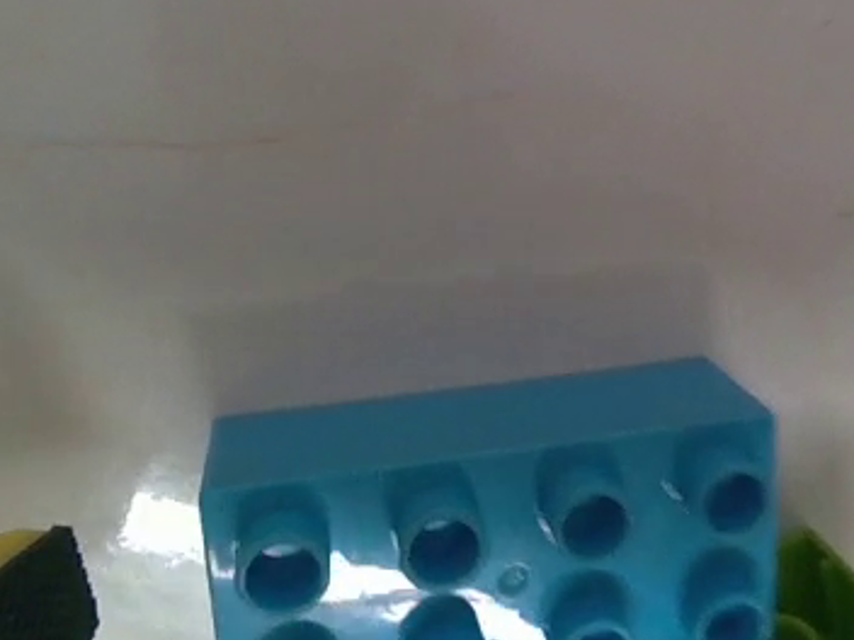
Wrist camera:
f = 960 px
Is the gripper currently to the right of the small blue brick at (440, 558), so that it must move left? Answer yes or no.
Answer:
Yes
What forward distance along the approach axis separates the fingertips from the small blue brick at (440, 558)?
Answer:
0.6 cm more.
